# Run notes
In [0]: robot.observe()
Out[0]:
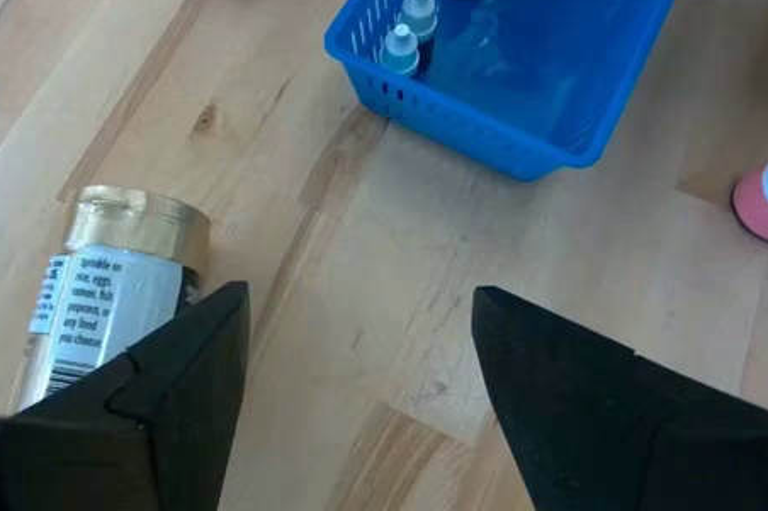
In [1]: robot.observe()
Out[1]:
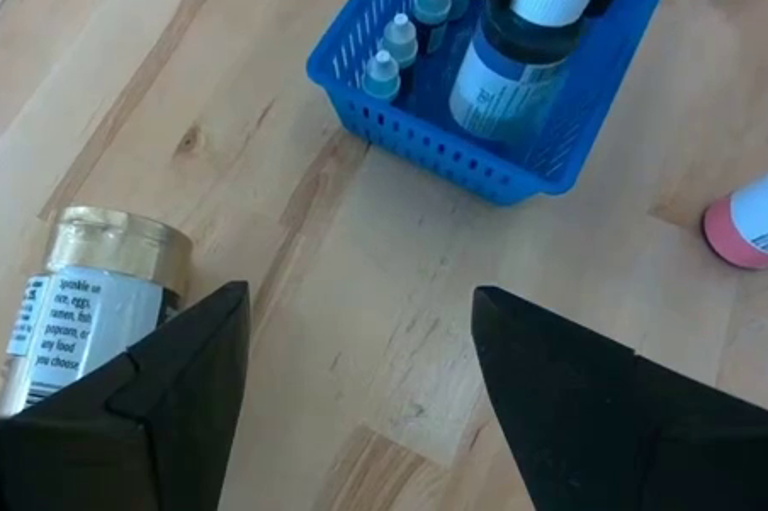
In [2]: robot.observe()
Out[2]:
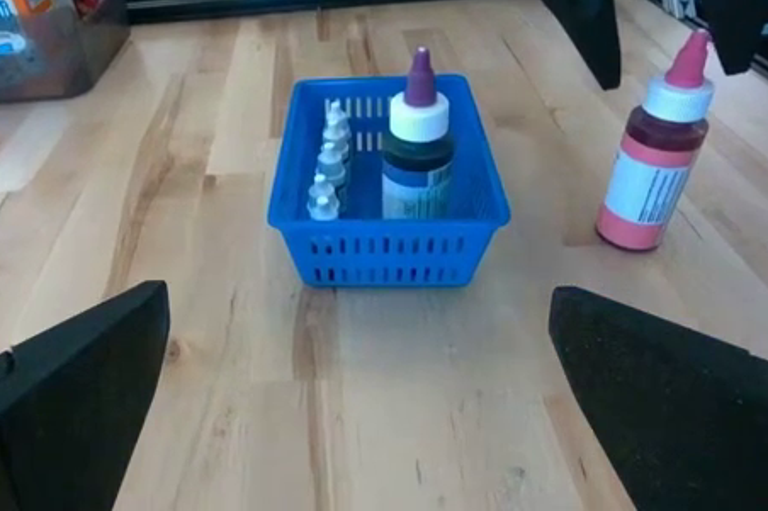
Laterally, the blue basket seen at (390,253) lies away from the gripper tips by 3 centimetres right.
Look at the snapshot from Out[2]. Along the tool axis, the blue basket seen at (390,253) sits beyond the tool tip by 15 centimetres.
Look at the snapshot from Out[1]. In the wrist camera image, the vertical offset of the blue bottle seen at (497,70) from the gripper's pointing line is 4 centimetres up.
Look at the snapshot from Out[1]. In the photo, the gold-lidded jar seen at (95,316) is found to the left of the gripper.
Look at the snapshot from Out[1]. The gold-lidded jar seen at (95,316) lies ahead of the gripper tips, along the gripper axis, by 7 centimetres.
